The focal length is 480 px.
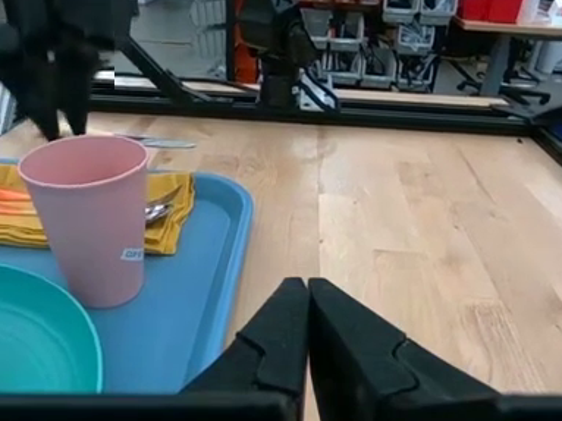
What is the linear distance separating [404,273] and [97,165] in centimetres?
25.7

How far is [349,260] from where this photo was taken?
414mm

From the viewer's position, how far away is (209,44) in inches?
113.43

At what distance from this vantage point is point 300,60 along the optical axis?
0.661 meters

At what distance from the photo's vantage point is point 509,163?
609mm

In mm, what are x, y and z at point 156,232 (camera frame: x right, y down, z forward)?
(-109, 19, 411)

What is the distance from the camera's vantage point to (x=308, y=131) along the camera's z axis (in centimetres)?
67.6

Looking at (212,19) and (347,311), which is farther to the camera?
(212,19)

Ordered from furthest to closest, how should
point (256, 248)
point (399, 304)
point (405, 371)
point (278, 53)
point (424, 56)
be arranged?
point (424, 56) → point (278, 53) → point (256, 248) → point (399, 304) → point (405, 371)

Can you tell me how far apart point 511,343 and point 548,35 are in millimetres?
2248

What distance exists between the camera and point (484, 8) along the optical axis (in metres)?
2.242

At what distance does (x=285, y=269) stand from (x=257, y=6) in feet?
1.224

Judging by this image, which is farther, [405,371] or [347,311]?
[347,311]

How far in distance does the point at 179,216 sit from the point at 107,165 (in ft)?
0.377

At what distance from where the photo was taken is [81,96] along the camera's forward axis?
0.441 meters

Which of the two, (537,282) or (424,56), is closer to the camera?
(537,282)

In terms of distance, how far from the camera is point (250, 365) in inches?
2.57

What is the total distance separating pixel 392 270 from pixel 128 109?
484 millimetres

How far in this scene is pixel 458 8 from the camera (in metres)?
2.313

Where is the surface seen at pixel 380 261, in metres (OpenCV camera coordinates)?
(0.085, 0.044, 0.415)

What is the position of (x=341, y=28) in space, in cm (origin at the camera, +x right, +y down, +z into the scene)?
(30.5, -93.2, 248.4)

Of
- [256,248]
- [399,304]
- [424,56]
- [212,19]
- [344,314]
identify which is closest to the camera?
[344,314]

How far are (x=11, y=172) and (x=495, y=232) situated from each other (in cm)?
48.6
